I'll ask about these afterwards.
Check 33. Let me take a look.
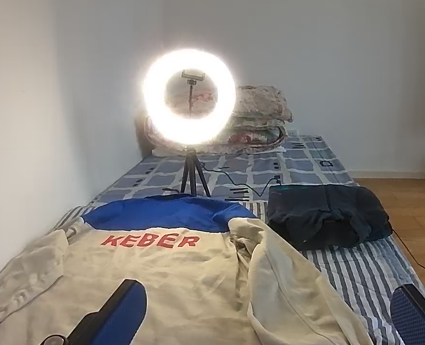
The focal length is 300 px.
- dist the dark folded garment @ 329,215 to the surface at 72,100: 94.8 cm
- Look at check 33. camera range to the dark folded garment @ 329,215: 67.7 cm
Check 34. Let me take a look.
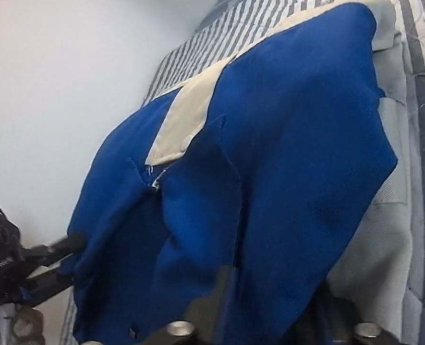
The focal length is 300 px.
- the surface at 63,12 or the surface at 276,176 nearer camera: the surface at 276,176
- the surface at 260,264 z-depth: 10.9 cm
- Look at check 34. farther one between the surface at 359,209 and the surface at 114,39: the surface at 114,39
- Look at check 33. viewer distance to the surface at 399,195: 160.5 cm
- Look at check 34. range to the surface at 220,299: 9.1 cm
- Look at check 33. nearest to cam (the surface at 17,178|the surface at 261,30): the surface at 17,178
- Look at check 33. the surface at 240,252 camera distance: 66.0 cm
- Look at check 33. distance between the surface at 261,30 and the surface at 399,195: 139.0 cm
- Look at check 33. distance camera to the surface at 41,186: 84.7 cm
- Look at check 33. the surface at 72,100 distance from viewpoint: 100.4 cm
